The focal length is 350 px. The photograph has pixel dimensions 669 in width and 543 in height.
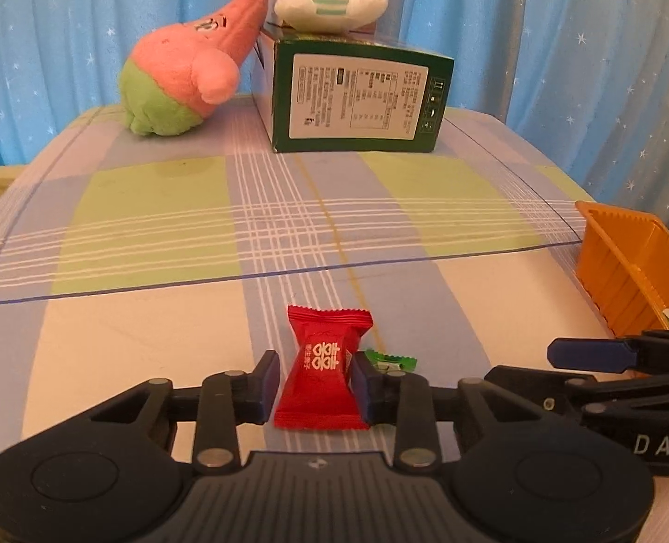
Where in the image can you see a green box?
[358,99]

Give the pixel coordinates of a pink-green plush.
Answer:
(182, 77)

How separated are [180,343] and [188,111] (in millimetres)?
281

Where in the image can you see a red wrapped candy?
[323, 368]

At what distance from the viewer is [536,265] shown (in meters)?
0.290

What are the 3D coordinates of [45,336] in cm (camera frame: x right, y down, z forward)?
(-19.0, 4.3, 16.8)

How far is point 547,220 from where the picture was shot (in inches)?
13.89

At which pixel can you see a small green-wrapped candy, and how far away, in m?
(391,360), 0.185 m

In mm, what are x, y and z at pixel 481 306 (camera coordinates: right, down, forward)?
(110, 26, 244)

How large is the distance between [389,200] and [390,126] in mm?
115

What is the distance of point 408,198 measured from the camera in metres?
0.329

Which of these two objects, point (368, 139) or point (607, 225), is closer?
point (607, 225)

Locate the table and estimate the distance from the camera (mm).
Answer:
(186,212), 270 mm

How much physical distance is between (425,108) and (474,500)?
0.406 metres

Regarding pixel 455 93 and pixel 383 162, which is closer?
pixel 383 162

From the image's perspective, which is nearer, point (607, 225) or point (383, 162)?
point (607, 225)

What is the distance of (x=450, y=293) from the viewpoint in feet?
0.817

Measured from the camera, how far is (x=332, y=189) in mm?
320

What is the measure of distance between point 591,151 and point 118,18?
3.959ft

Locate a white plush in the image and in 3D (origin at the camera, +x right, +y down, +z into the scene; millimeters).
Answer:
(331, 1), at (0, -277, 277)

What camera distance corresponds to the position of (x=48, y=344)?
164 mm

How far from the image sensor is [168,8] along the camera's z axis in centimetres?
48.9

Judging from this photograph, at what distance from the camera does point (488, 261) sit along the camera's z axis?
282 millimetres
